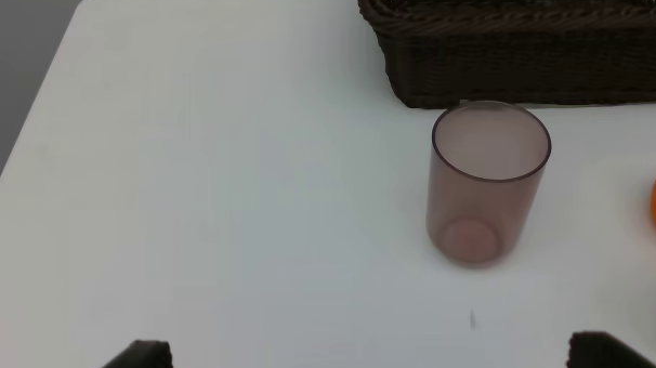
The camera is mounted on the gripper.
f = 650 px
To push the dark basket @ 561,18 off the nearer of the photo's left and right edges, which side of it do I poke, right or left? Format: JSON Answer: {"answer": "left"}
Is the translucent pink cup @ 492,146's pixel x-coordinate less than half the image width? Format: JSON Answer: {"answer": "no"}
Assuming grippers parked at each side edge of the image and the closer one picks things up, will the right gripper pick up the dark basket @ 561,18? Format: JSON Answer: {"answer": "yes"}
